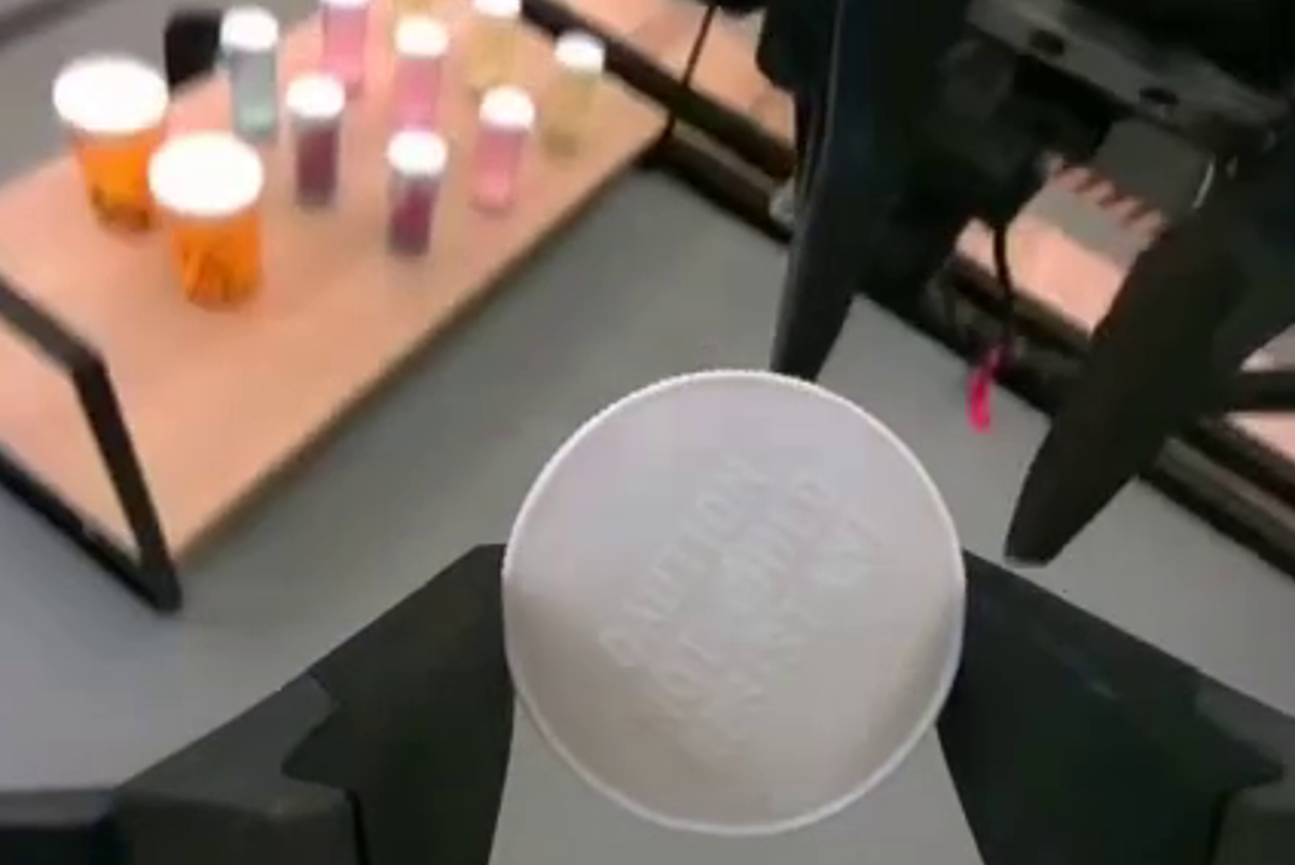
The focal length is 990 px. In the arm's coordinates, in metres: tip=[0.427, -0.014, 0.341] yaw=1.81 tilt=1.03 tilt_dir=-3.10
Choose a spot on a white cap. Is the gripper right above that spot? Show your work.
White cap: at (737, 603)
Spot straight below the gripper: (723, 591)
Gap right in the picture ≈ -0.004 m
Gap up in the picture ≈ -0.008 m
Picture right, in the arm's axes = (cos(yaw), sin(yaw)) = (cos(1.81), sin(1.81)) = (-0.237, 0.972)
Picture up, in the arm's axes = (-sin(yaw), cos(yaw)) = (-0.972, -0.237)
Move = gap right × picture right + gap up × picture up = -0.004 × (-0.237, 0.972) + (-0.008) × (-0.972, -0.237) = (0.009, -0.002) m
Target = tip + move = (0.427, -0.014) + (0.009, -0.002) = (0.436, -0.016) m
Length of the move = √(0.009² + (-0.002)²) = 0.009 m
Lined up (within 0.02 m)? 0.009 < 0.02, so yes
